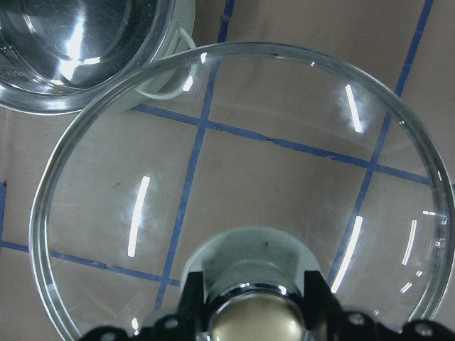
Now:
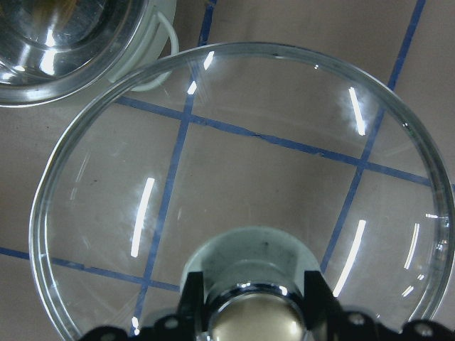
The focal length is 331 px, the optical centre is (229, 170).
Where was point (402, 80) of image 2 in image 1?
[408, 86]
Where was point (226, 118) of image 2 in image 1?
[240, 123]
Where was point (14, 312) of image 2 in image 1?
[41, 308]
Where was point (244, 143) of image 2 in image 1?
[258, 147]
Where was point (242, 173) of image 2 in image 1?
[256, 176]
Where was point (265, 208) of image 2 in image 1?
[278, 209]
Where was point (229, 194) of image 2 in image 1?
[244, 196]
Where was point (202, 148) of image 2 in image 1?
[218, 152]
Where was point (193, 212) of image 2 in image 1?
[210, 213]
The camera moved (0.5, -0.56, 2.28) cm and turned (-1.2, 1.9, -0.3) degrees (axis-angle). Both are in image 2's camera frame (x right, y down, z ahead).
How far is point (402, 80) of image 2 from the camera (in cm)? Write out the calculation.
In image 1: (408, 86)
Lens distortion: small
Corrected for the turn = (408, 86) rotated by (1.2, -1.9, 0.3) degrees = (395, 81)
Disparity in x = 395 - 402 = -7 px, too small to triangulate
Estimated depth ≈ 40.5 cm
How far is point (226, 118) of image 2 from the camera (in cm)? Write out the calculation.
In image 1: (240, 123)
Lens distortion: small
Corrected for the turn = (240, 123) rotated by (1.2, -1.9, 0.3) degrees = (229, 116)
Disparity in x = 229 - 226 = 3 px, too small to triangulate
Estimated depth ≈ 40.9 cm
